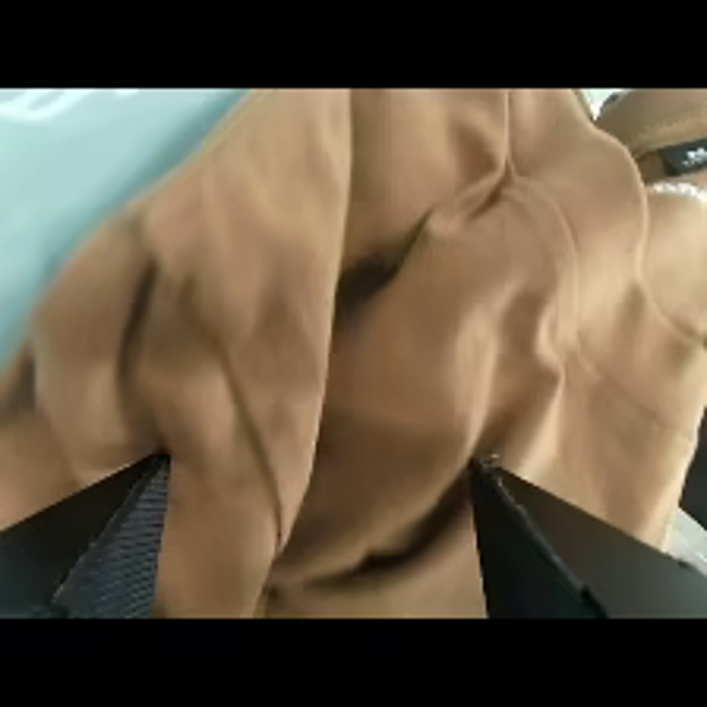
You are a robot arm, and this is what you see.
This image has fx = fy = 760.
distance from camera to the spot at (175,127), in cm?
Roughly 17.9 cm.

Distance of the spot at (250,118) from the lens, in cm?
Roughly 17.7 cm.

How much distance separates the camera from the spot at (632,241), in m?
Roughly 0.225 m.

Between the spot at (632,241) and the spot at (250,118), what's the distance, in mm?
Roughly 120 mm.

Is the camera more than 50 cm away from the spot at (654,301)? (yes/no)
No.

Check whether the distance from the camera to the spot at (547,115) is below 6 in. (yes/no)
No.

